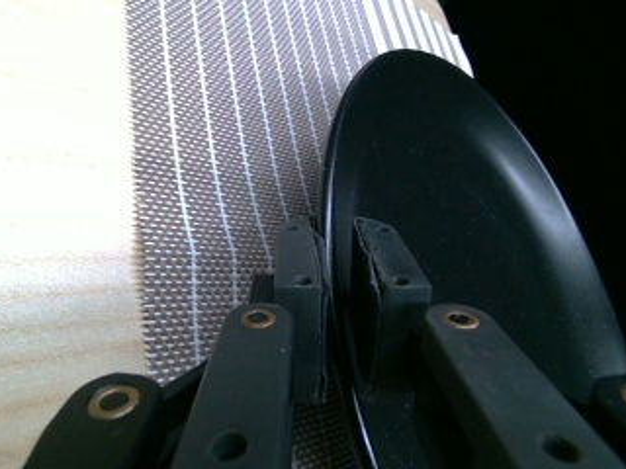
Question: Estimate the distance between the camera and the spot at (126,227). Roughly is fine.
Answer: ~10 cm.

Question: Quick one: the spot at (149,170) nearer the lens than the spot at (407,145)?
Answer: Yes.

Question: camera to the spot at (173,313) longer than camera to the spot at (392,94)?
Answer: No.

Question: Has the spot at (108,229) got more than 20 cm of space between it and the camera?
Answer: No.

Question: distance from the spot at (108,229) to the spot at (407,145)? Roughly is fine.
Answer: ~14 cm.

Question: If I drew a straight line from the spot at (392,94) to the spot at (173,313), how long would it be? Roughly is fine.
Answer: ~13 cm.

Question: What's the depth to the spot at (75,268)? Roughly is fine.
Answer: ~9 cm.

